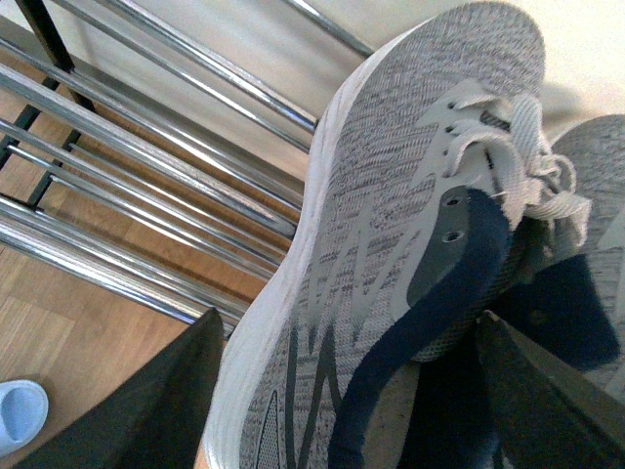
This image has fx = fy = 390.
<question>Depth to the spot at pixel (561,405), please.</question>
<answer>About 2.8 inches</answer>
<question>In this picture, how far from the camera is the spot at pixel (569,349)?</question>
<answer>About 4.2 inches</answer>
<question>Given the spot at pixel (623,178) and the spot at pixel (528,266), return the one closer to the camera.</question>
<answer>The spot at pixel (528,266)</answer>
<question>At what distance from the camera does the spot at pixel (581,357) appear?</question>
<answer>About 4.1 inches</answer>
